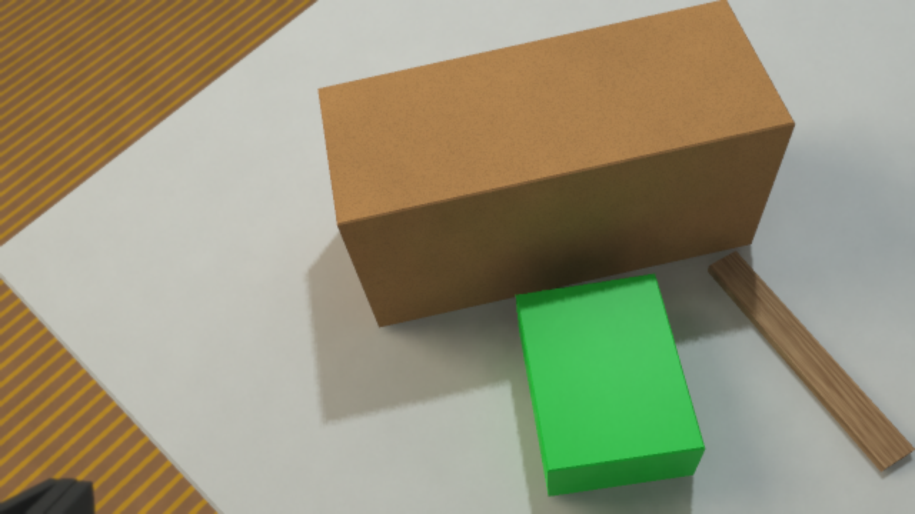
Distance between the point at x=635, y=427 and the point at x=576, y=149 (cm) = 11.9
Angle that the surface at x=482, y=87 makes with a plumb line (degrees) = 90
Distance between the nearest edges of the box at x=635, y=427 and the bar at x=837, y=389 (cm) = 3.8
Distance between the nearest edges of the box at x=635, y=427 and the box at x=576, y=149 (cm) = 1.8
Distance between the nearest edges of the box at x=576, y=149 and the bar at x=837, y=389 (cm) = 0.4
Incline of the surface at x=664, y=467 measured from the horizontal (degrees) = 90
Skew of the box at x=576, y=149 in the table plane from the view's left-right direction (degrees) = 11
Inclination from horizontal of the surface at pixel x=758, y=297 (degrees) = 0
